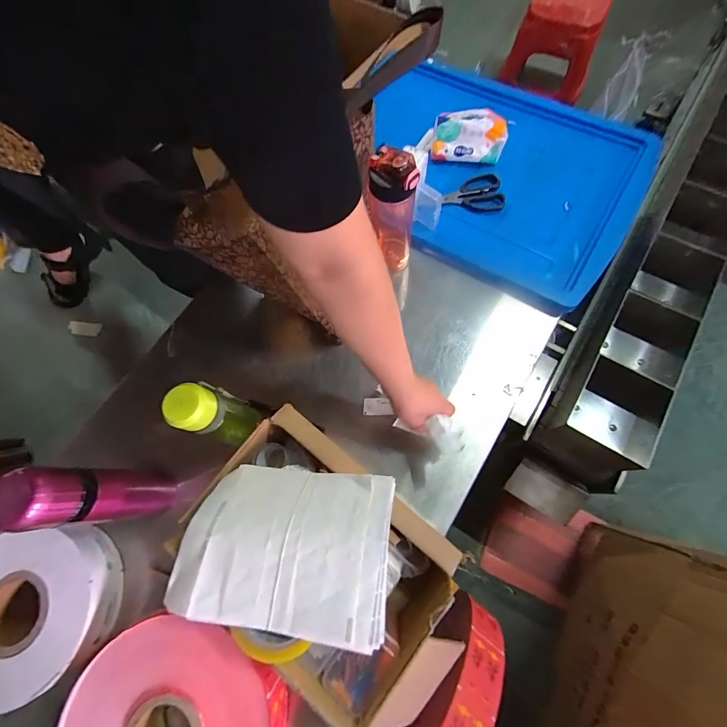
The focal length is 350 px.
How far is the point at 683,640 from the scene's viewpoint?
0.468 m

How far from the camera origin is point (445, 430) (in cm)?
48.3

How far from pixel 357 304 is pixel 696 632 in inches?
24.55

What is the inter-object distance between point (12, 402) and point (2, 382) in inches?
3.29

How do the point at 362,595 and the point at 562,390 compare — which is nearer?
the point at 362,595

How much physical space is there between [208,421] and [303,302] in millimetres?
212

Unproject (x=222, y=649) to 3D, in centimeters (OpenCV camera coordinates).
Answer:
(-17.7, 35.9, 43.3)

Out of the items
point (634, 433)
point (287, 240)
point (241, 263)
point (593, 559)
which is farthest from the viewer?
point (593, 559)

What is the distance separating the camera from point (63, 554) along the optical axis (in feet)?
1.548

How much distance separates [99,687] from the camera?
423 mm

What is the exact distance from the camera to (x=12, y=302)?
1.168 meters

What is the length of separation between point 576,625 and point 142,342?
141.5 centimetres

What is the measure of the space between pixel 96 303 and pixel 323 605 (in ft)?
4.111

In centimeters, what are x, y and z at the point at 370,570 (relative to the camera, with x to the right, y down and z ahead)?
(0.7, 20.9, 34.8)

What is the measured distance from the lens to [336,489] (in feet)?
1.316

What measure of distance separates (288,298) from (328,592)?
0.375 m

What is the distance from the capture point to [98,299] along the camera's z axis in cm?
115.7

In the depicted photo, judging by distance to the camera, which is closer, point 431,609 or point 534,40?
point 431,609

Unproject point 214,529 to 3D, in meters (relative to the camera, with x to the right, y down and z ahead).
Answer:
(-0.167, 0.185, 0.385)

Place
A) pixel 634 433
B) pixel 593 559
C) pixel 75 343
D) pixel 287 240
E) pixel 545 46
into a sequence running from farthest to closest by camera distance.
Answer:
1. pixel 545 46
2. pixel 75 343
3. pixel 593 559
4. pixel 634 433
5. pixel 287 240

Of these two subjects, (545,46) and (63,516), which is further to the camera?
(545,46)

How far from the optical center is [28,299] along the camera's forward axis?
1176 millimetres

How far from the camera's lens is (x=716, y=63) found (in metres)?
1.073
